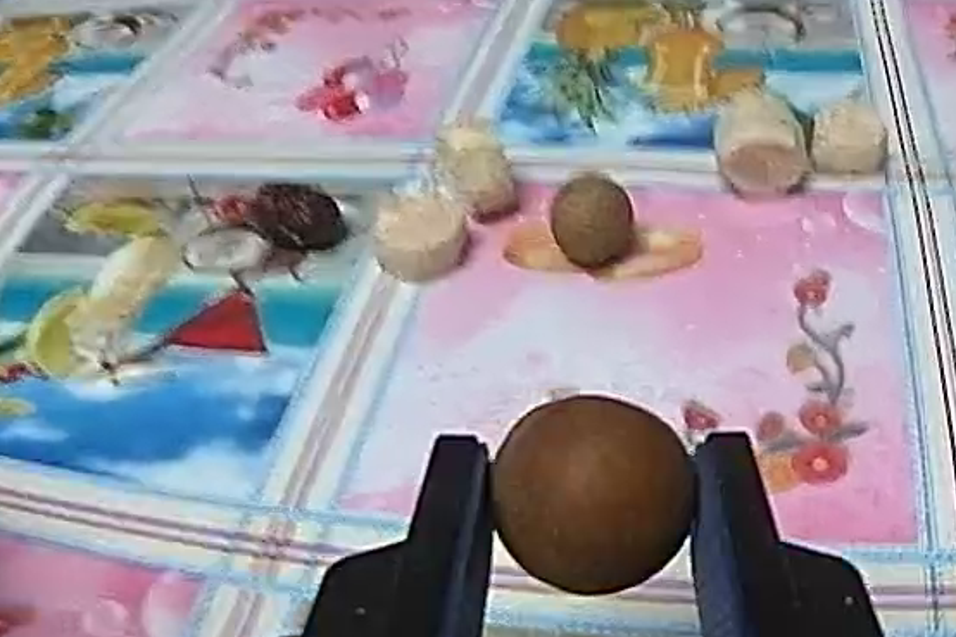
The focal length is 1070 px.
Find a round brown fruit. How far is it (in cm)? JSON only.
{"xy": [589, 485], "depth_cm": 10.2}
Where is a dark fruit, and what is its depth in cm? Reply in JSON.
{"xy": [282, 213], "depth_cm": 28.9}
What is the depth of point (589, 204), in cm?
27.5
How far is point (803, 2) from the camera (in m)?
0.420
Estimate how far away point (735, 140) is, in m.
0.293
